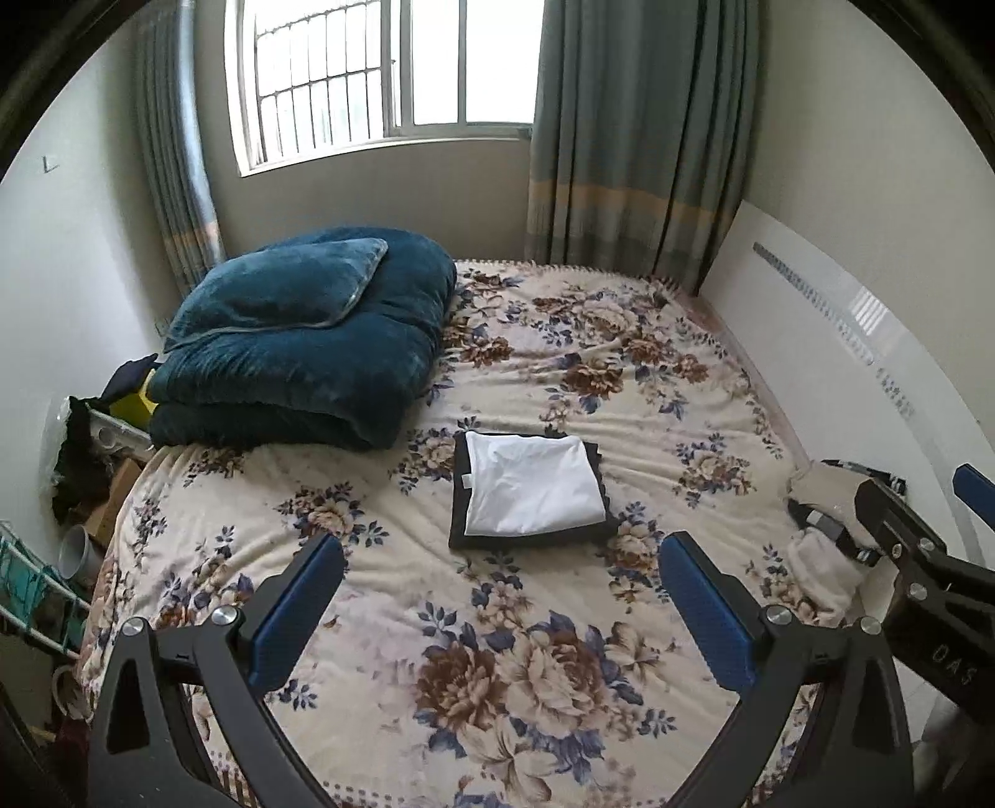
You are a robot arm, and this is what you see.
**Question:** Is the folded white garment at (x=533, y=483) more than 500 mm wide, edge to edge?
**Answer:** no

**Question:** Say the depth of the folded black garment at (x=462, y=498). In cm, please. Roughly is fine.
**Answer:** About 67 cm from the camera.

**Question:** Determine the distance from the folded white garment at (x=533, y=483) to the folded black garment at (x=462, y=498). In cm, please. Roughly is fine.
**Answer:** roughly 13 cm

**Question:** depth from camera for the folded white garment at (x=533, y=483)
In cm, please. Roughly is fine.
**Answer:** It's about 66 cm away.

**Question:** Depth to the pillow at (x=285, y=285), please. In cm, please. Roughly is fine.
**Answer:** Looks like 75 cm.

